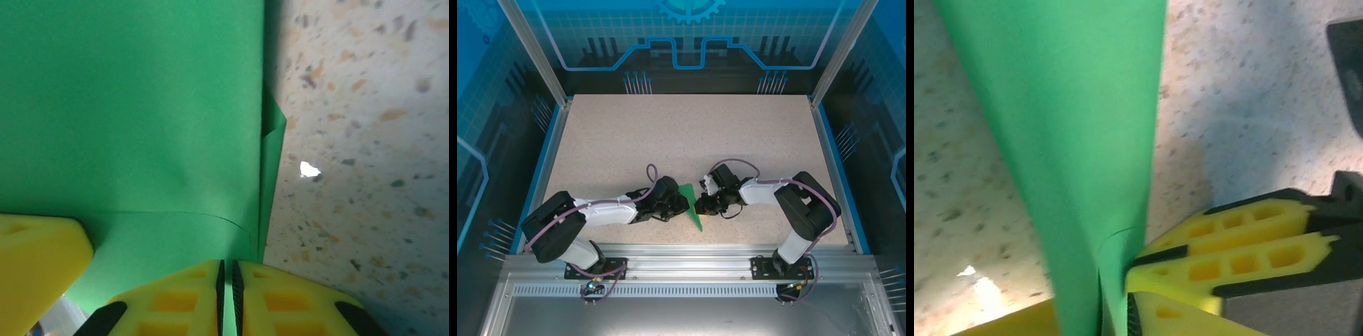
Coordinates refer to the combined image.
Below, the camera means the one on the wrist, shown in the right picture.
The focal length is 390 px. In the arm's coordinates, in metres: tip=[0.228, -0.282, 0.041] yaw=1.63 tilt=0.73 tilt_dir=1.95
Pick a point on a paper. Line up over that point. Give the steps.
Paper: at (1068, 78)
Spot straight below the gripper: (1055, 268)
Error right in the picture ≈ 0.009 m
Error up in the picture ≈ 0.054 m
Picture right, in the arm's axes = (cos(yaw), sin(yaw)) = (cos(1.63), sin(1.63)) = (-0.059, 0.998)
Picture up, in the arm's axes = (-sin(yaw), cos(yaw)) = (-0.998, -0.059)
Move = error right × picture right + error up × picture up = 0.009 × (-0.059, 0.998) + 0.054 × (-0.998, -0.059) = (-0.054, 0.006) m
Target = tip + move = (0.228, -0.282) + (-0.054, 0.006) = (0.174, -0.276) m
Length of the move = √((-0.054)² + 0.006²) = 0.054 m
Lined up before moving (within 0.02 m)? 0.054 ≥ 0.02, so no
